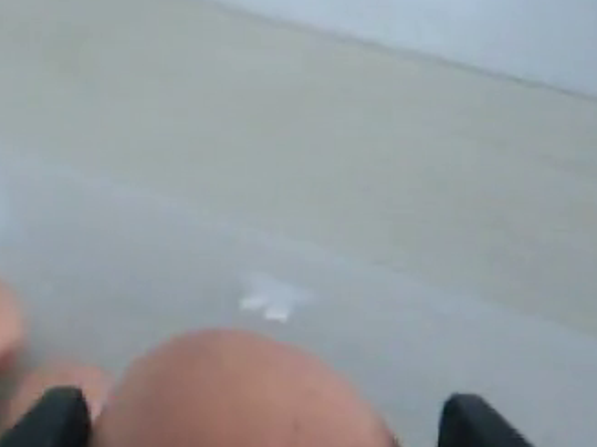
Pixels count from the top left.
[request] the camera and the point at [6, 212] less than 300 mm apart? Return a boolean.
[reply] False
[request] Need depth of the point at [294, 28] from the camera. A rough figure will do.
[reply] 570 mm
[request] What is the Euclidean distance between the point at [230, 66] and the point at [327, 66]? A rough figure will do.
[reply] 60 mm
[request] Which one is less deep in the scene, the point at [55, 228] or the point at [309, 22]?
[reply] The point at [55, 228]
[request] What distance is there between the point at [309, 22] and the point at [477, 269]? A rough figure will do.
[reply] 218 mm
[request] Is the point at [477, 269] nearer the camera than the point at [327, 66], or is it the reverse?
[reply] The point at [477, 269]
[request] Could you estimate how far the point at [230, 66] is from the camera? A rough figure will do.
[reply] 548 mm
